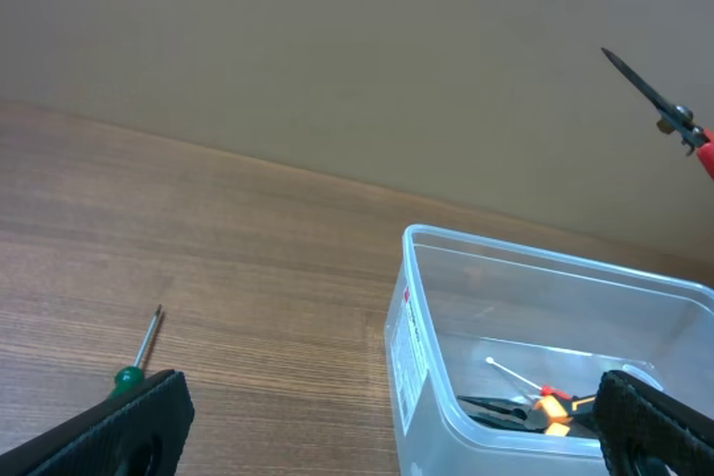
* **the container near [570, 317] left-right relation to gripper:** right
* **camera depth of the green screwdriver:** 0.255 m
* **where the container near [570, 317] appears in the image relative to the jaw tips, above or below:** above
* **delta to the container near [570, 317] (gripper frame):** 0.161 m right; 0.168 m down; 0.254 m forward
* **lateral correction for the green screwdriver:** 0.160 m left
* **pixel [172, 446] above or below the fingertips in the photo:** below
